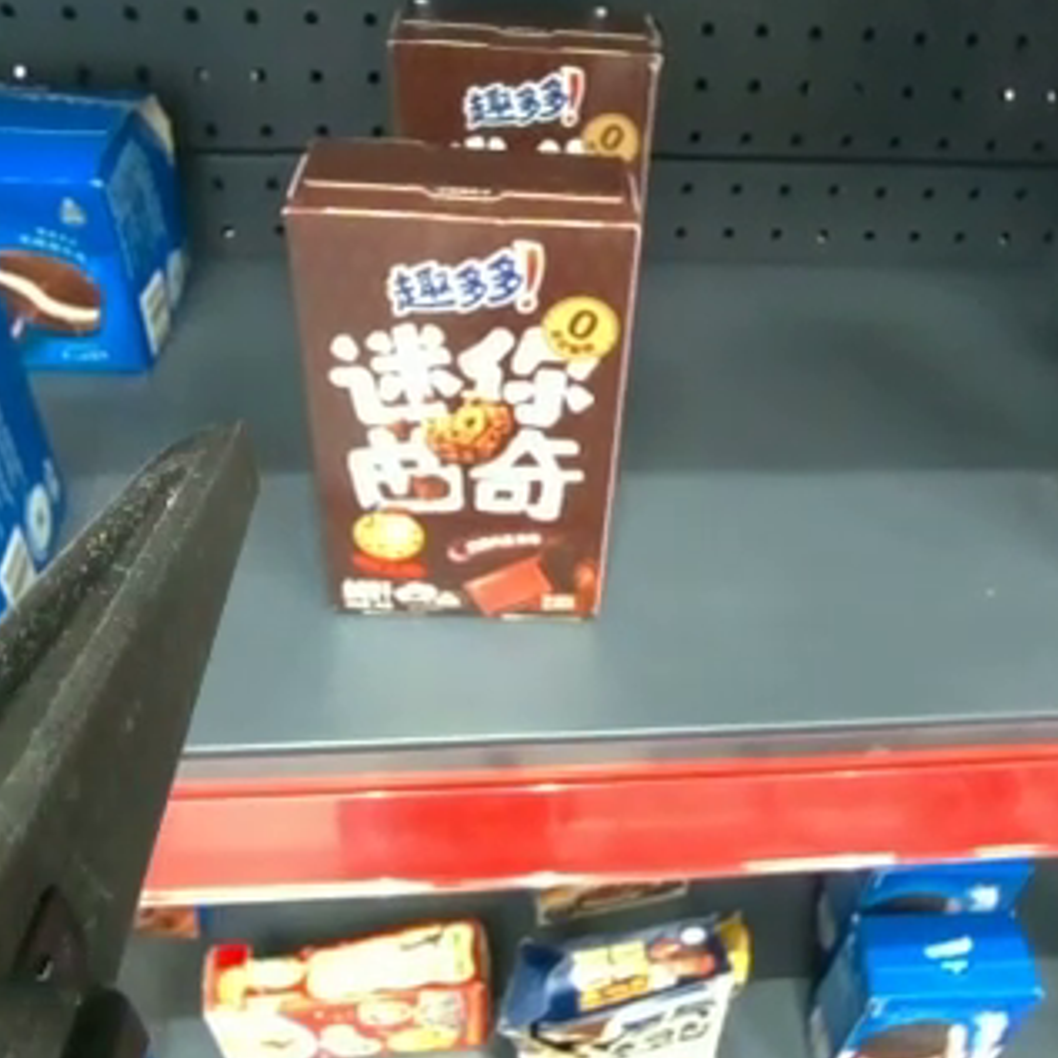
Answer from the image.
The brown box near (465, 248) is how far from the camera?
0.280 m.
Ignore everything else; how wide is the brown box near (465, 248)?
0.089 m.
